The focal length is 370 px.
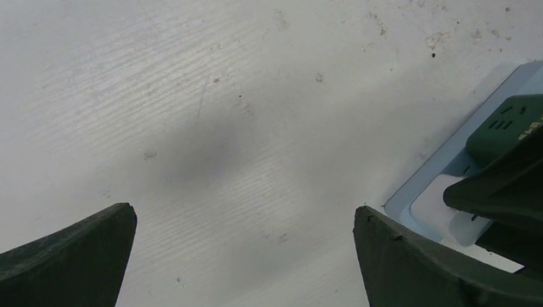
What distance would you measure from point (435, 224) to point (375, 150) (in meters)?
0.074

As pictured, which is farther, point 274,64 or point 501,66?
point 501,66

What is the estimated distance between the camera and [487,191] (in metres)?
0.221

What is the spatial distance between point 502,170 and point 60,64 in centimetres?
28.7

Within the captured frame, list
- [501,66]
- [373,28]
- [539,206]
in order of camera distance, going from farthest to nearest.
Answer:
[501,66] > [373,28] > [539,206]

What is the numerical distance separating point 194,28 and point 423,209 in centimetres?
20.6

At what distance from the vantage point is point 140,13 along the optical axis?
0.825 feet

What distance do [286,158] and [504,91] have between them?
0.604ft

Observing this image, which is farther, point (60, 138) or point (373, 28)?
point (373, 28)

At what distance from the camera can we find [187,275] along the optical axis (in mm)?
280

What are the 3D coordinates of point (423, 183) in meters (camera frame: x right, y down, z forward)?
(0.117, 0.024, 0.291)

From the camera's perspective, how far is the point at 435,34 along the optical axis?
0.299 metres

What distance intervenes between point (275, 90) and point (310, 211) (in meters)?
0.098

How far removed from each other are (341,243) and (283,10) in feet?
0.609

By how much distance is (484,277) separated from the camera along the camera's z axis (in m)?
0.078

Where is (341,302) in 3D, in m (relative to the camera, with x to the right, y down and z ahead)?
(0.059, 0.126, 0.311)

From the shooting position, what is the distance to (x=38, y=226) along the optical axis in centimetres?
25.3

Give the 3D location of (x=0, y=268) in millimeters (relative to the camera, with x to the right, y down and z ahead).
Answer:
(-61, 26, 79)

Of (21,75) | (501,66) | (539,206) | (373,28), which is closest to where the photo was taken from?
(539,206)

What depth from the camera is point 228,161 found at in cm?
27.6

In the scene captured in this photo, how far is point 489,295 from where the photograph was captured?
0.209 ft

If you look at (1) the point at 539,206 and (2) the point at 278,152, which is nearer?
(1) the point at 539,206

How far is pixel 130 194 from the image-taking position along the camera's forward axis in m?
0.264
